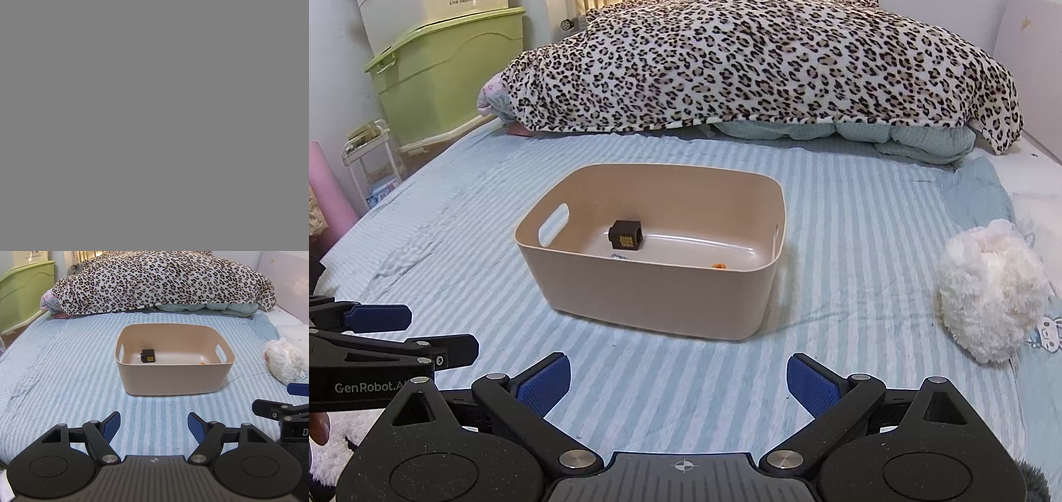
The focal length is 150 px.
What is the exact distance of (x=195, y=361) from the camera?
0.500 m

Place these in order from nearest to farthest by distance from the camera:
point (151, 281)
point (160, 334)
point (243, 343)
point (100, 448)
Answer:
point (100, 448) → point (160, 334) → point (243, 343) → point (151, 281)

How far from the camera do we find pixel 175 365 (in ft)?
1.006

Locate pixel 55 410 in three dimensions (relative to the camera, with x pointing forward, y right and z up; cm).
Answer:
(34.6, -27.3, -9.4)

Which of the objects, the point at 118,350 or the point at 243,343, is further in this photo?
the point at 243,343

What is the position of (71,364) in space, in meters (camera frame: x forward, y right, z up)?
(0.476, -0.292, 0.042)

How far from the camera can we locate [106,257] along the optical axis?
3.435ft

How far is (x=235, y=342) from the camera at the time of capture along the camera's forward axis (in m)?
0.589

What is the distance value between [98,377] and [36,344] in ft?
1.664

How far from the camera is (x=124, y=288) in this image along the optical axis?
705 millimetres

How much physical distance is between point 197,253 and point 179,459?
3.656 feet

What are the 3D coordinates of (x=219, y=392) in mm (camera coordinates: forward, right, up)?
(395, 181, -46)

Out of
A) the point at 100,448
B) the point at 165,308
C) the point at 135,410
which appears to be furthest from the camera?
the point at 165,308

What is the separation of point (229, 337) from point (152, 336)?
14.97 inches

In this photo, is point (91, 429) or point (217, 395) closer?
point (91, 429)

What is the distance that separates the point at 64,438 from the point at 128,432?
0.265m

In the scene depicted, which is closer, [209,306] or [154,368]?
[154,368]

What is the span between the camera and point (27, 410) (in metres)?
0.336

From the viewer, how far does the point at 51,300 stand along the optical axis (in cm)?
70.8

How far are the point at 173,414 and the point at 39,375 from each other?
1.610 feet

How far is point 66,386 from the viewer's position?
0.408m

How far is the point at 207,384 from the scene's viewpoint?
362mm

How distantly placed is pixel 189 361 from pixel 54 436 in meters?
0.470
